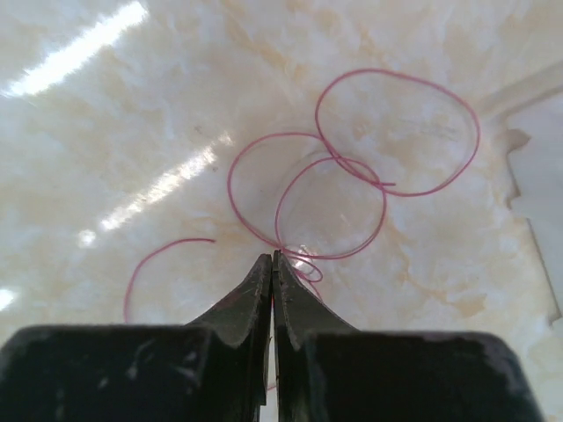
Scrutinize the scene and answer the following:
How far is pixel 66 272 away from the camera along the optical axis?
0.628 ft

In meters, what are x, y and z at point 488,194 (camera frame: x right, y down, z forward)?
(0.128, -0.012, 0.211)

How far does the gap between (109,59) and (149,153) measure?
0.052 m

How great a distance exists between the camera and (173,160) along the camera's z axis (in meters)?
0.188

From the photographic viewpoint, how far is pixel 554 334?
0.760 ft

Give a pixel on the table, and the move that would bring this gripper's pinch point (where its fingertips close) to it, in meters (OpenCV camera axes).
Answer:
(106, 114), offset (-0.089, -0.073, 0.032)

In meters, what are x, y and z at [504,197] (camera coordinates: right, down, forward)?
(0.138, -0.010, 0.212)

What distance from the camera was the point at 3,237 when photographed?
18.5cm

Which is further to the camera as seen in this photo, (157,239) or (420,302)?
(420,302)

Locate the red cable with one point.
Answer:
(379, 183)

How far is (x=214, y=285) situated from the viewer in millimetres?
201

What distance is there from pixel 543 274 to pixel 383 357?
252 mm

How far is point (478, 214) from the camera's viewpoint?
0.695ft

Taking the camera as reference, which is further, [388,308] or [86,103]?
[388,308]

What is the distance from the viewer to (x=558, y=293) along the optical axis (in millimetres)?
218

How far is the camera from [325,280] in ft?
0.683

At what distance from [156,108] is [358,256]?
0.142 m

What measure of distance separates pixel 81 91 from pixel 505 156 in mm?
244
